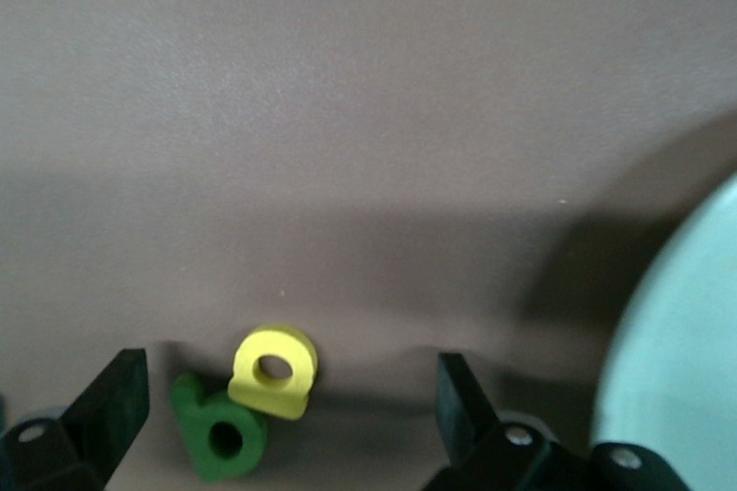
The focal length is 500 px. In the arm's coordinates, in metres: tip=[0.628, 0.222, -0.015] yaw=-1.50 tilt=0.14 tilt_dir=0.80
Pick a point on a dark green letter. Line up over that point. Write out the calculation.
Dark green letter: pixel (218, 429)
Going straight down, the gripper lands at: (296, 365)
Offset right in the image: about -0.022 m
Offset up in the image: about -0.014 m
Image right, in the arm's axes = (cos(yaw), sin(yaw)) = (cos(-1.50), sin(-1.50)) = (0.071, -0.997)
Image up, in the arm's axes = (-sin(yaw), cos(yaw)) = (0.997, 0.071)
Move = offset right * image right + offset up * image up = -0.022 * (0.071, -0.997) + (-0.014) * (0.997, 0.071) = (-0.016, 0.021) m
Goal = tip + move = (0.628, 0.222) + (-0.016, 0.021) = (0.612, 0.243) m
Distance to move = sqrt((-0.016)^2 + 0.021^2) = 0.026 m
Lined up to begin with (within 0.02 m)? 0.026 >= 0.02, so no
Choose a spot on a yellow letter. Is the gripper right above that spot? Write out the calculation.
Yellow letter: pixel (272, 370)
Going straight down, the gripper lands at: (296, 365)
Offset right in the image: about -0.006 m
Offset up in the image: about 0.002 m
Image right, in the arm's axes = (cos(yaw), sin(yaw)) = (cos(-1.50), sin(-1.50)) = (0.071, -0.997)
Image up, in the arm's axes = (-sin(yaw), cos(yaw)) = (0.997, 0.071)
Move = offset right * image right + offset up * image up = -0.006 * (0.071, -0.997) + 0.002 * (0.997, 0.071) = (0.002, 0.006) m
Goal = tip + move = (0.628, 0.222) + (0.002, 0.006) = (0.630, 0.228) m
Distance to move = sqrt(0.002^2 + 0.006^2) = 0.006 m
Lined up (within 0.02 m)? 0.006 < 0.02, so yes
